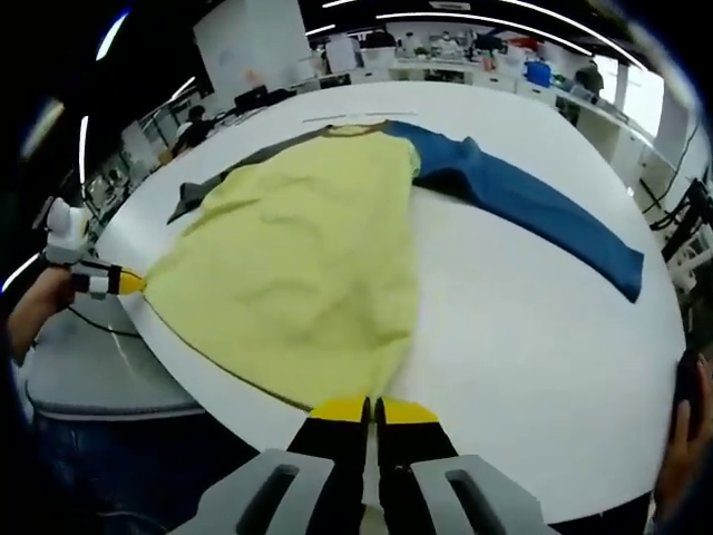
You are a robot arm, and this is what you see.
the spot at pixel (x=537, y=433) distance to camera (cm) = 9.6
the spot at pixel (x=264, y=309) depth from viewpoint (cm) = 17.5
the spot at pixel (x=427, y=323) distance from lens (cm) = 15.1
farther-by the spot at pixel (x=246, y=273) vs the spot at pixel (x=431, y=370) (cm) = 6.6
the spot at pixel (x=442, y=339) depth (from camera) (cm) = 14.3
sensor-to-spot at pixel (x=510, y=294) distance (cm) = 15.1
